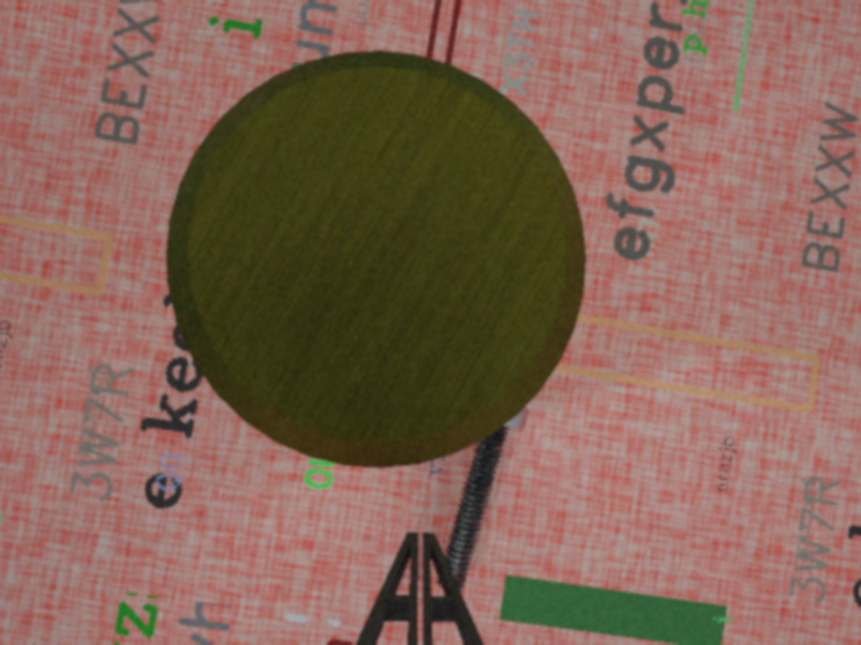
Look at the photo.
Could you work out the full three-part move from my fingertips to pixel (76, 402)? (Unit: mm) Answer in JSON. Positive means right and down and forward.
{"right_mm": -119, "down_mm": -21, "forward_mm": 52}
Which way should I jog the tool to line it up with the bolt located at (476, 500), left or right? Answer in JSON.
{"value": "right"}
How far should you strafe to line up with the can located at (375, 258)? (Unit: mm) Answer in JSON. Positive means right.
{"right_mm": -5}
What is the current distance between the fingertips and pixel (637, 350)? (Unit: mm) Answer in JSON.
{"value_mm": 112}
How far in front of the tool tip does the bolt located at (476, 500) sit along the approach axis, ignoring sideways offset? (Unit: mm) Answer in JSON.
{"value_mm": 44}
What's the image-vertical offset of the can located at (375, 258) from the gripper's line in the wrist camera? (Unit: mm) Answer in JSON. Use signs: + is down.
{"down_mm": -73}
